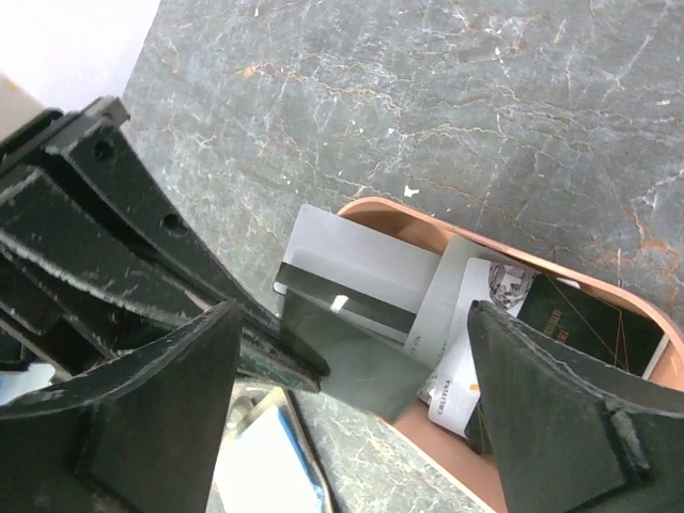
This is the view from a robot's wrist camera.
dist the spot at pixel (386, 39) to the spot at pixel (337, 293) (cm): 17.9
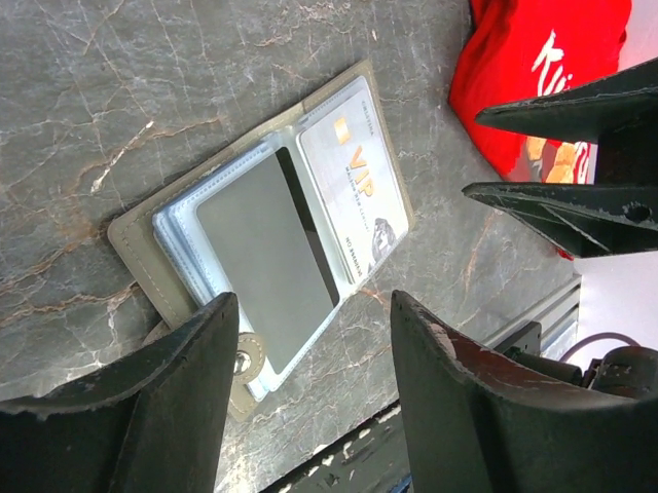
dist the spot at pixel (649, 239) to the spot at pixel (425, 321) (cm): 16.8
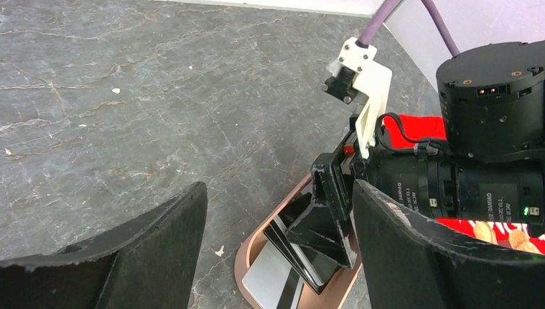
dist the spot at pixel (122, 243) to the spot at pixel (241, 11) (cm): 49.9
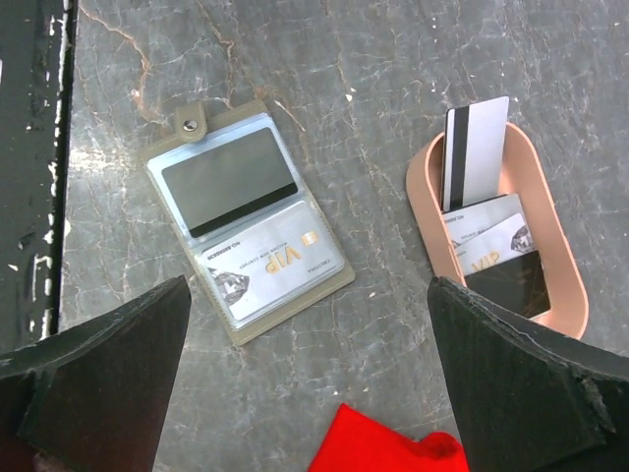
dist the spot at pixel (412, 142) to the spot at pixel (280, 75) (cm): 12.2
